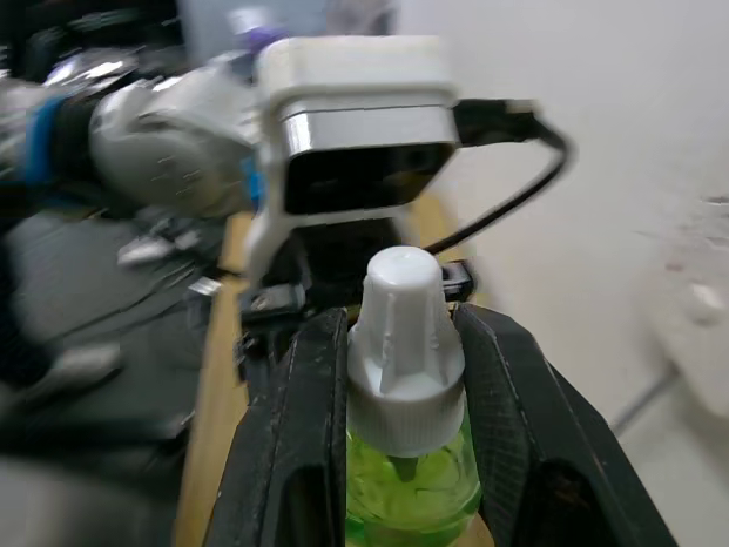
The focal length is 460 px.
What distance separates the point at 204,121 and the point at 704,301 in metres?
0.263

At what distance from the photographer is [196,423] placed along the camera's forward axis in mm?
370

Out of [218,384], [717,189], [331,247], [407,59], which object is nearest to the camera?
[407,59]

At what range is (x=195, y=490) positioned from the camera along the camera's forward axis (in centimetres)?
32.9

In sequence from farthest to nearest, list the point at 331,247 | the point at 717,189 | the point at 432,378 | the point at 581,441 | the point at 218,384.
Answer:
the point at 218,384 → the point at 717,189 → the point at 331,247 → the point at 432,378 → the point at 581,441

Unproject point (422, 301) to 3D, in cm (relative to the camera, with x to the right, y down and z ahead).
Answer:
(1.0, 0.5, 8.2)

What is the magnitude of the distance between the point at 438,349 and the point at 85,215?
0.913ft

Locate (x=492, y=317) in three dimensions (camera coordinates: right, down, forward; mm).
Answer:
(25, 9, 88)

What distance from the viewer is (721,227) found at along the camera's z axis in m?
0.214

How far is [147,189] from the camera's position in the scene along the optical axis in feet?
0.817

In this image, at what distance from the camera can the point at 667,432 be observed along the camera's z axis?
0.901 feet

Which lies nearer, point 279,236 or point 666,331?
point 279,236

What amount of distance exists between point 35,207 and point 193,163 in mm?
119

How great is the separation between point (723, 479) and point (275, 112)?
0.290 meters

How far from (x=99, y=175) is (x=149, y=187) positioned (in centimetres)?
3.0

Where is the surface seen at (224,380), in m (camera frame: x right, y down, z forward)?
(-0.122, 0.094, 0.399)

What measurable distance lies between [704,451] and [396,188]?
0.790 feet

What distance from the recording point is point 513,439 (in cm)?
6.5

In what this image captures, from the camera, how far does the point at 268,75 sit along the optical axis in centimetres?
11.5

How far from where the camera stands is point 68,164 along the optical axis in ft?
0.814

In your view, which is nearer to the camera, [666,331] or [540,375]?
[540,375]

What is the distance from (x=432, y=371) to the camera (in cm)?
8.7

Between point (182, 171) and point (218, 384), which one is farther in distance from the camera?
point (218, 384)
